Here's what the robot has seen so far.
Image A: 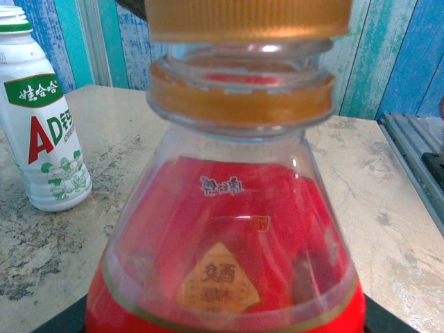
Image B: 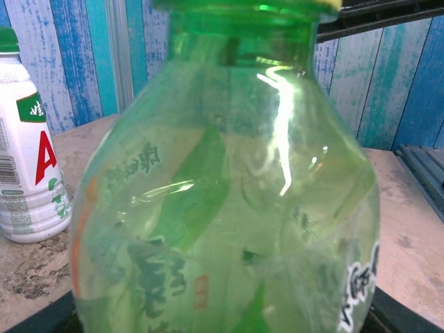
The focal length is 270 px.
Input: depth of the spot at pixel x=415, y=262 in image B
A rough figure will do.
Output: It's 28cm away.
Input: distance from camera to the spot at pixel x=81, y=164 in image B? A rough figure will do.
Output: 46cm.
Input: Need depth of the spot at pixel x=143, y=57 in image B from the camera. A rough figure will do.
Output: 74cm or so.
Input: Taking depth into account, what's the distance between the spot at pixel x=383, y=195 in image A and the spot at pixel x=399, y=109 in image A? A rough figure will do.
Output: About 36cm apart.
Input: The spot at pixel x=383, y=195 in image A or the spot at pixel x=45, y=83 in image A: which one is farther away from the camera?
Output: The spot at pixel x=383, y=195 in image A is more distant.
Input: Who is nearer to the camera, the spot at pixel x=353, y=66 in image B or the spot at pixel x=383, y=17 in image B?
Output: The nearer one is the spot at pixel x=383, y=17 in image B.
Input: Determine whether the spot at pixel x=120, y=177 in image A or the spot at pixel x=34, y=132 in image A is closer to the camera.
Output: The spot at pixel x=34, y=132 in image A is in front.
